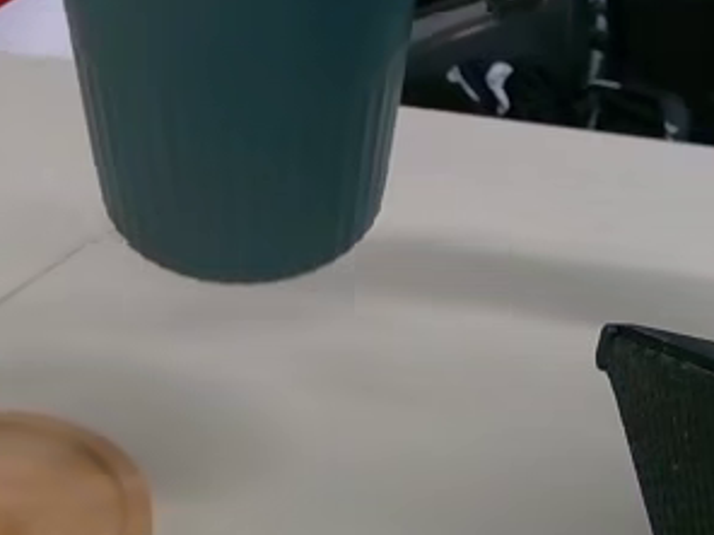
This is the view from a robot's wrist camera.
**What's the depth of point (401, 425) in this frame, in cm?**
37.3 centimetres.

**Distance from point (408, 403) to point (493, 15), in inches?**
6.7 inches.

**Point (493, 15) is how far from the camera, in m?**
0.273 metres.

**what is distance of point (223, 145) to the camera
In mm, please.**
206 millimetres.

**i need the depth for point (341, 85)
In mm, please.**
206 millimetres.

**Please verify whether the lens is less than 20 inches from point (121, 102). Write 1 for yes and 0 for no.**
1

